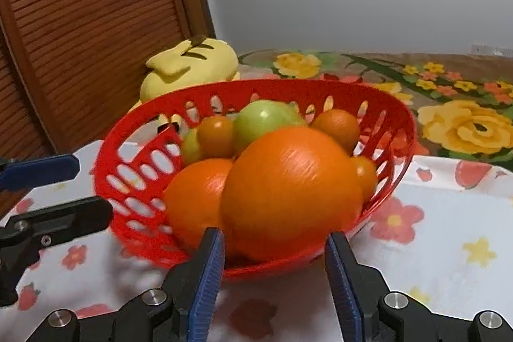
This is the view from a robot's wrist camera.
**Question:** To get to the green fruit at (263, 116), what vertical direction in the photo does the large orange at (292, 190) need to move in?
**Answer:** up

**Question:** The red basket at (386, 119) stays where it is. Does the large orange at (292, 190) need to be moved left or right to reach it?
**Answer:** right

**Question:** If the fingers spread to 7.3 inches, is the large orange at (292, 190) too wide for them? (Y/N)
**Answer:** N

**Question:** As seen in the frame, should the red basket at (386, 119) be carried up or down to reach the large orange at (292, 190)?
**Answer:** down

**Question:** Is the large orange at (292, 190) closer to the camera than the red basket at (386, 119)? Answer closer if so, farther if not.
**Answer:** closer

